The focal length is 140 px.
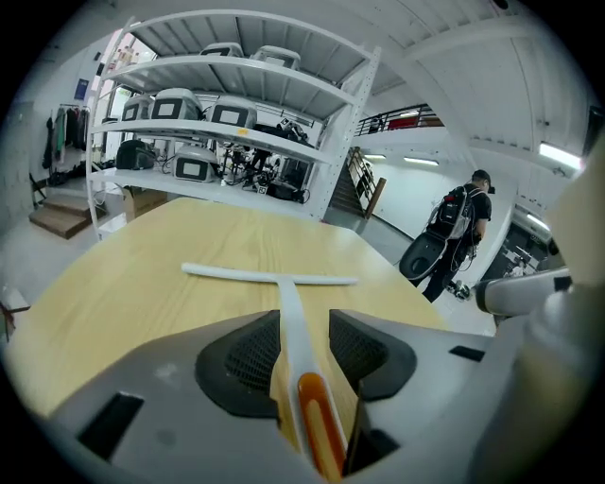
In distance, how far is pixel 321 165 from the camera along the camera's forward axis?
1.197 meters

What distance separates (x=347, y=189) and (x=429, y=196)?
250.7 cm

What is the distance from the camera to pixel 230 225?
0.282 metres

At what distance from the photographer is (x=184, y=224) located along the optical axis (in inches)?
9.10

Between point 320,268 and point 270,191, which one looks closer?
point 320,268

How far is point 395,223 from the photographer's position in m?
4.314

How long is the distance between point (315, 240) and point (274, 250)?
118 mm

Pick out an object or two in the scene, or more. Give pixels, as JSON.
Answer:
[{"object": "squeegee handle", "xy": [285, 326]}]

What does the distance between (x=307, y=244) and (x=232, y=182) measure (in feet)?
3.581

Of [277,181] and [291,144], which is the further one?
[277,181]

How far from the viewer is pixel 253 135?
0.649m

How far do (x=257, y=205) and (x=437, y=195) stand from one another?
460.2 centimetres

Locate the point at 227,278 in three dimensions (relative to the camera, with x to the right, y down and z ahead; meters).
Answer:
(-0.097, 0.045, 0.160)

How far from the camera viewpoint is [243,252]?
216 mm

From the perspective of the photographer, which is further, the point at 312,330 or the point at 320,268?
the point at 320,268

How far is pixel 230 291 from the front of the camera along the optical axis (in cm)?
14.6

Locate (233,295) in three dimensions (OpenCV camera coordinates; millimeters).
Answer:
(-81, 59, 142)

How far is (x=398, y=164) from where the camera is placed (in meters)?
4.185
